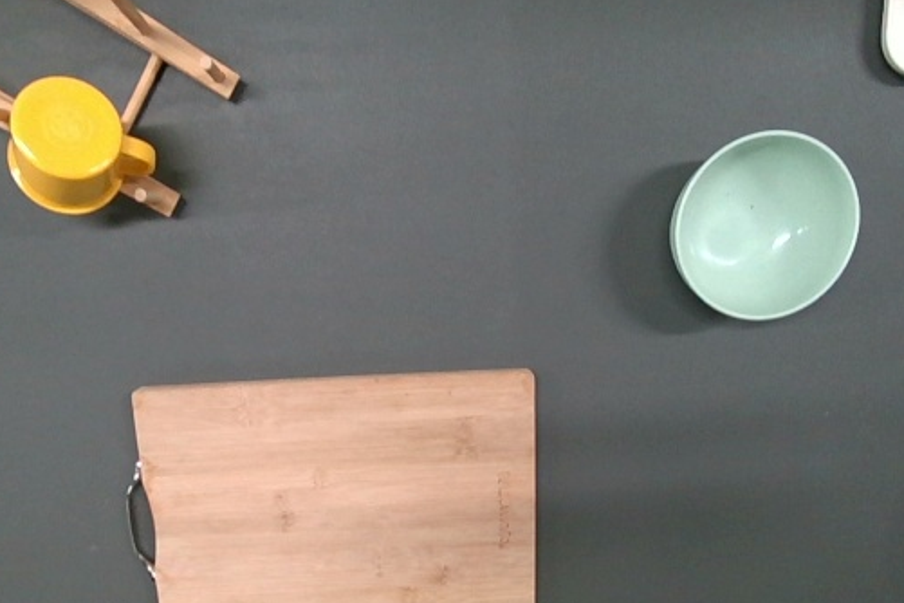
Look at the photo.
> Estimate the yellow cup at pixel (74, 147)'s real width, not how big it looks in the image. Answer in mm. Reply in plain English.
I'd put it at 95 mm.
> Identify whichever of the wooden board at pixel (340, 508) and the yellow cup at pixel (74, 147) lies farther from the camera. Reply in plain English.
The wooden board is the more distant one.
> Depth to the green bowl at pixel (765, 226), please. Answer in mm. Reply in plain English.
Approximately 549 mm.
